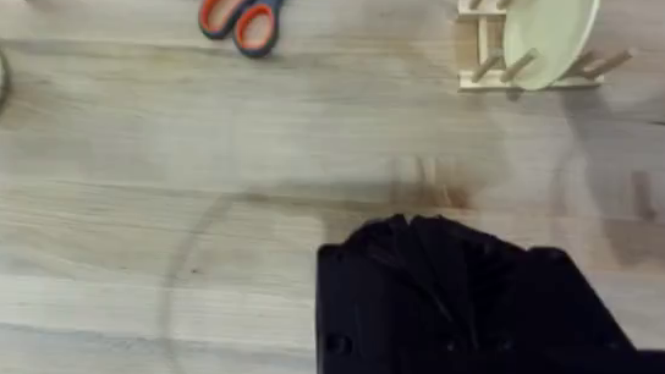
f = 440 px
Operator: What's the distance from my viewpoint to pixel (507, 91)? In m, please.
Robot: 0.423 m
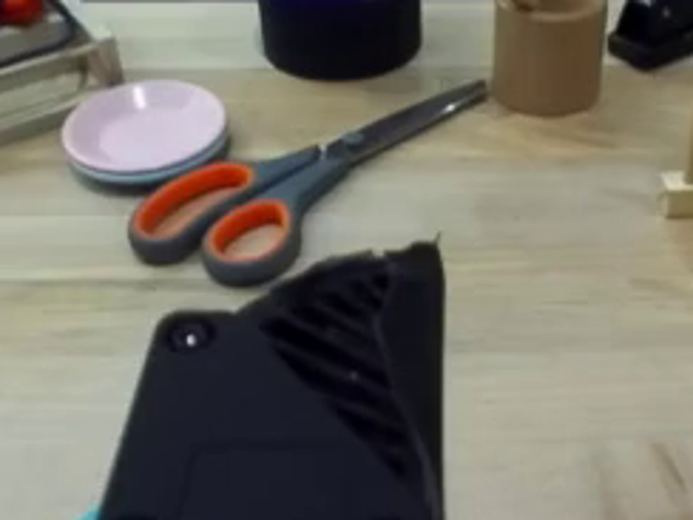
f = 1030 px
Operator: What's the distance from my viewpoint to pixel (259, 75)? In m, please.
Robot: 0.585 m
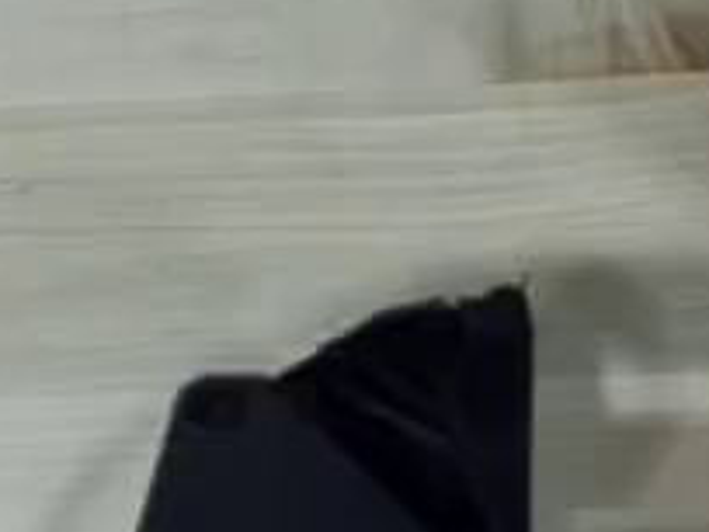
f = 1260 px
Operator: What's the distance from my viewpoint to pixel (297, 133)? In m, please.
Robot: 0.400 m
